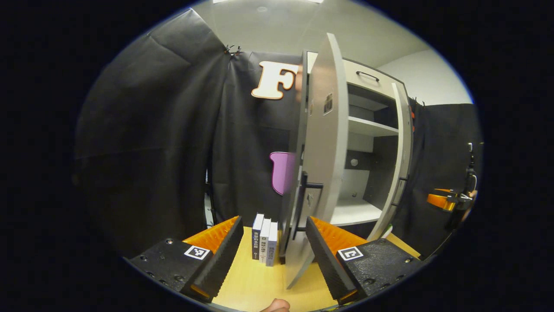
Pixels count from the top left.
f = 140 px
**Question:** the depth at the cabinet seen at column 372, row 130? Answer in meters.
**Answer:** Looks like 0.493 meters.

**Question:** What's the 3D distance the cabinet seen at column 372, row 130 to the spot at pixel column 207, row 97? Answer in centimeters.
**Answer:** Straight line: 76.4 centimeters.

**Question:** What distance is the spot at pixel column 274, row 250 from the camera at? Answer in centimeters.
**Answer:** About 43.3 centimeters.

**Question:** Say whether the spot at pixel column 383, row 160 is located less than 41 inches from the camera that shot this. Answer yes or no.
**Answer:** Yes.

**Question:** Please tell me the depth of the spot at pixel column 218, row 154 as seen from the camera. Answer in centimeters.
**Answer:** It's about 67.5 centimeters away.

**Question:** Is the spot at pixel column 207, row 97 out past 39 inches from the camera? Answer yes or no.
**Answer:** No.

